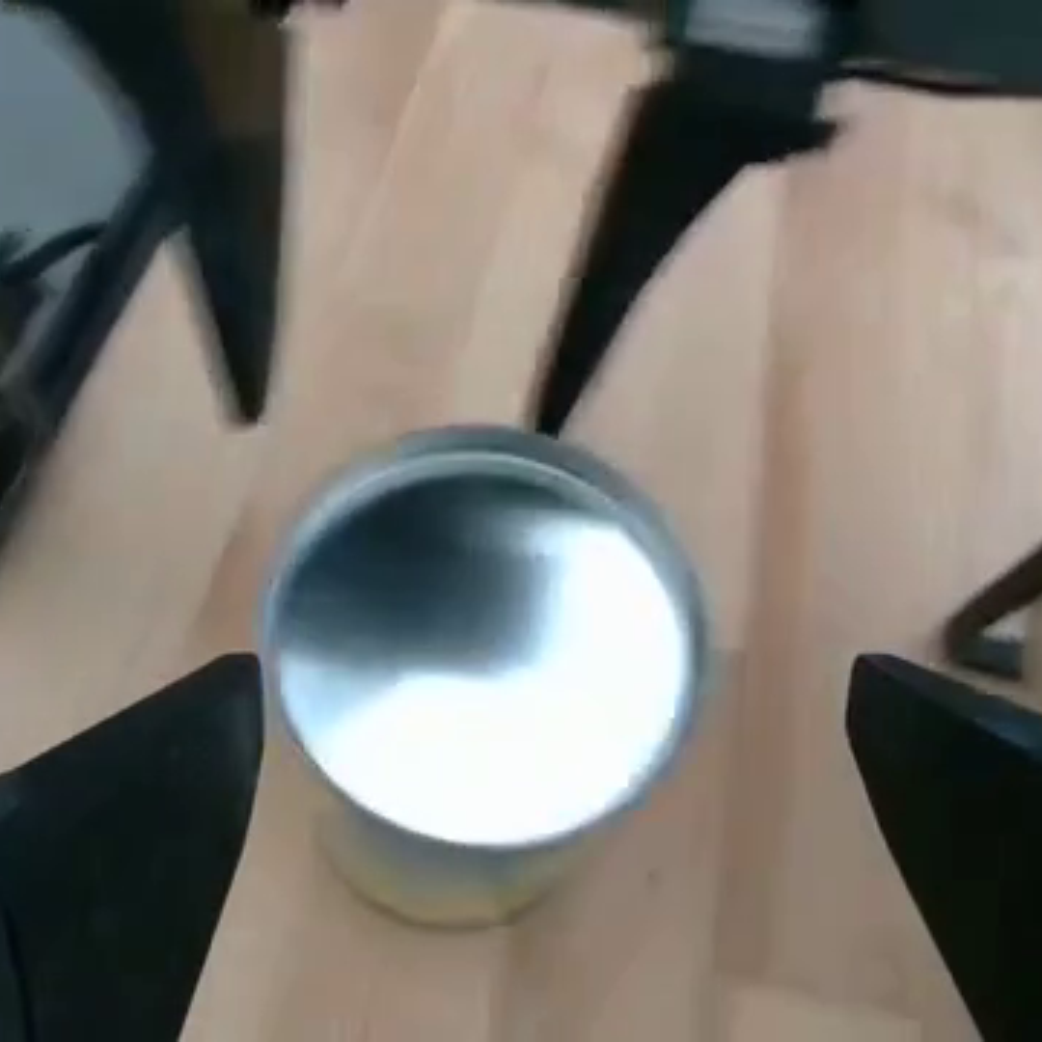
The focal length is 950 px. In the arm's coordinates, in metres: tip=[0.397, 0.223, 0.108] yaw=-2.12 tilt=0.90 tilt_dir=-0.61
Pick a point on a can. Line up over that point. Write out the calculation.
Can: pixel (484, 617)
Spot straight below the gripper: (537, 770)
Error right in the image ≈ -0.007 m
Error up in the image ≈ 0.024 m
Image right, in the arm's axes = (cos(yaw), sin(yaw)) = (cos(-2.12), sin(-2.12)) = (-0.522, -0.853)
Image up, in the arm's axes = (-sin(yaw), cos(yaw)) = (0.853, -0.522)
Move = error right * image right + error up * image up = -0.007 * (-0.522, -0.853) + 0.024 * (0.853, -0.522) = (0.024, -0.007) m
Target = tip + move = (0.397, 0.223) + (0.024, -0.007) = (0.421, 0.216) m
Distance to move = sqrt(0.024^2 + (-0.007)^2) = 0.025 m
Lined up to begin with (within 0.02 m)? 0.025 >= 0.02, so no
